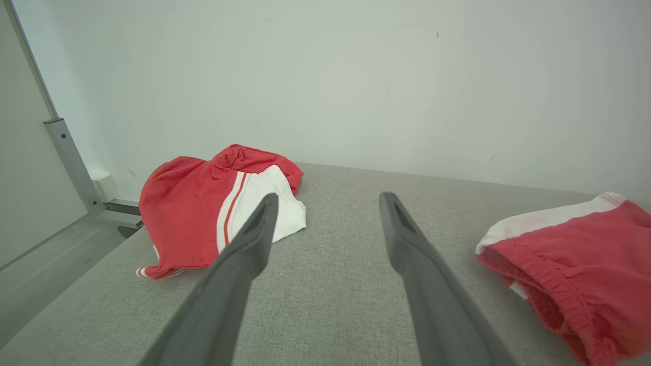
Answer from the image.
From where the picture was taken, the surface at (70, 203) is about 68 centimeters away.
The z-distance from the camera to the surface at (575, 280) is 17 centimeters.
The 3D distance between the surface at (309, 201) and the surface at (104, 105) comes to 74 centimeters.
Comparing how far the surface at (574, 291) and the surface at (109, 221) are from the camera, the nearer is the surface at (574, 291).
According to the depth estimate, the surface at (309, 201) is 35 centimeters from the camera.
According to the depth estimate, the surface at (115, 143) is 72 centimeters from the camera.
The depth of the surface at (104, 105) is 67 centimeters.
